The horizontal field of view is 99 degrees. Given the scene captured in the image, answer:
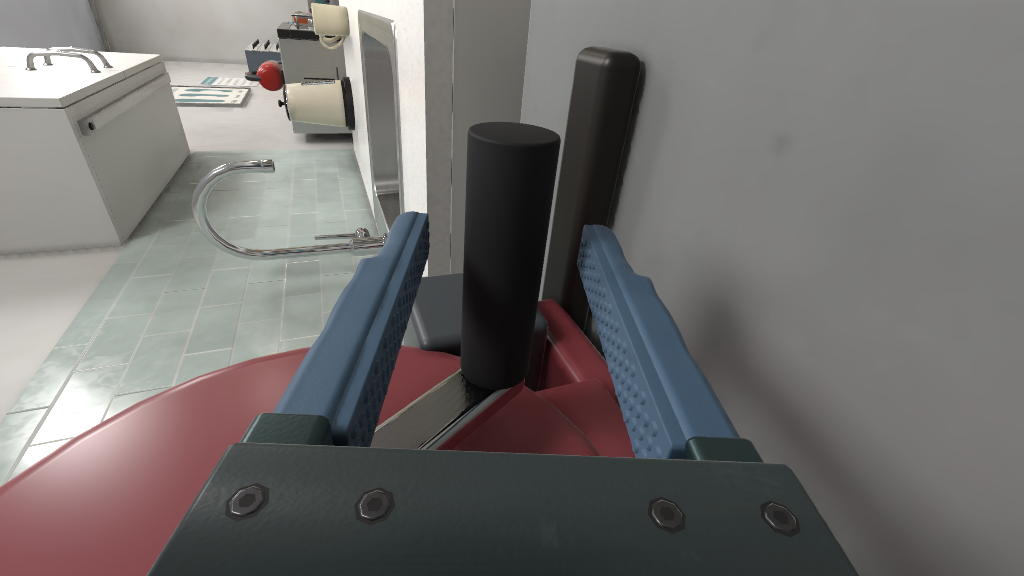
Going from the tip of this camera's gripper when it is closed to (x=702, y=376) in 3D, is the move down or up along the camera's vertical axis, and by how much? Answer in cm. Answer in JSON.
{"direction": "down", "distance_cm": 3.8}

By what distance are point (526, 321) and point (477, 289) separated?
0.93 inches

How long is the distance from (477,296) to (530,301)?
0.020 m

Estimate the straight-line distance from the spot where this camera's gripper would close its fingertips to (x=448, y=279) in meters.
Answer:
0.140

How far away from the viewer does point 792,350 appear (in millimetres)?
178

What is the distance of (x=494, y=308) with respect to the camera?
0.160 m

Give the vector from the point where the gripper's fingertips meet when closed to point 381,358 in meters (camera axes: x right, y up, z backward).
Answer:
(-0.026, -0.034, 0.069)

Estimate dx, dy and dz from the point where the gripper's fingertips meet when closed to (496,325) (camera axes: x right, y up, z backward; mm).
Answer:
(-3, -33, 3)

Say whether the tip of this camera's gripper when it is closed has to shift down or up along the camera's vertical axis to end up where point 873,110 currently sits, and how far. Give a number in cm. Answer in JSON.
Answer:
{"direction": "up", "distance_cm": 3.8}

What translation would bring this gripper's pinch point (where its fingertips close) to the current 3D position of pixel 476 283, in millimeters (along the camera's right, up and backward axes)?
(-10, -17, 9)

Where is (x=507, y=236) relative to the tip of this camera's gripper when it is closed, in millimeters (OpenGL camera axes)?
(1, -2, 23)

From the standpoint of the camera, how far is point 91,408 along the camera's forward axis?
65.3 cm

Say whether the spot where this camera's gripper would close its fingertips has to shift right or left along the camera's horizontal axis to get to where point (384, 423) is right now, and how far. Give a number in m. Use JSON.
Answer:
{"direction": "left", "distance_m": 0.045}

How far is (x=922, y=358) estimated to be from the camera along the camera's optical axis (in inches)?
5.41

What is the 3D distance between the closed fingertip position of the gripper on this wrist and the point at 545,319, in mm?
117

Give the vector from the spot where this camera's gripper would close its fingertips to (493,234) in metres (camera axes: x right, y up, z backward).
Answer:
(-0.004, -0.001, 0.022)

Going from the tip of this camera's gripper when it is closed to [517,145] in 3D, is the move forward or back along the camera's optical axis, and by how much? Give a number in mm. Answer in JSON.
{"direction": "back", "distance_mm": 38}

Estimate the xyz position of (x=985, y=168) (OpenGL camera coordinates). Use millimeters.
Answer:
(128, 32, -119)

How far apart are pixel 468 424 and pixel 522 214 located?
84 millimetres

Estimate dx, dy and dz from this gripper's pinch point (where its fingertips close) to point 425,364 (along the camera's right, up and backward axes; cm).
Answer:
(-4.4, -5.9, -6.8)
